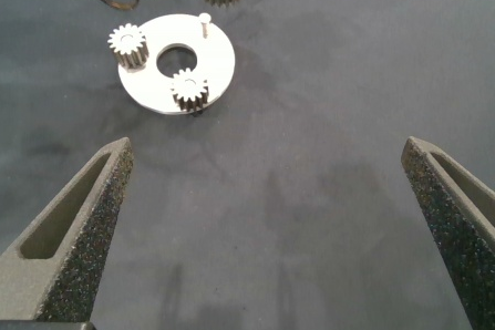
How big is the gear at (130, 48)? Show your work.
True size ≈ 4.9 cm
Edges: (119, 26), (139, 66)
Size in pixels = √((139 - 119)² + (66 - 26)²) = 45 px
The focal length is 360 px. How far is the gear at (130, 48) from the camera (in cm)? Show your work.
Depth = focal length × true size / size in pixels = 360 × 4.9 / 45 = 39.2 cm
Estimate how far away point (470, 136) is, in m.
0.41
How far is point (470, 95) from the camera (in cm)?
42.5
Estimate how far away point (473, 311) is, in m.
0.09
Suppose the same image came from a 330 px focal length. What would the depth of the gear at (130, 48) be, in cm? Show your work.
Depth = focal length × true size / size in pixels = 330 × 4.9 / 45 = 35.9 cm
